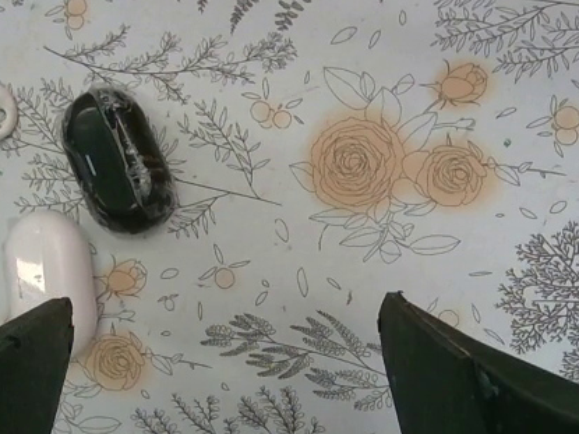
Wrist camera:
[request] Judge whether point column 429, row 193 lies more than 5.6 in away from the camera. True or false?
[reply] True
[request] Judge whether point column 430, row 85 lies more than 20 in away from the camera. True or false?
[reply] False
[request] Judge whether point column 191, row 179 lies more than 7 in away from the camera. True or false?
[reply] True
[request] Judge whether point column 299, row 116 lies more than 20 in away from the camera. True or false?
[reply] False
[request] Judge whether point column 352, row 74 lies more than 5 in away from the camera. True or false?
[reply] True
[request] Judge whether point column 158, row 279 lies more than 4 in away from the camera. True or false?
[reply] True
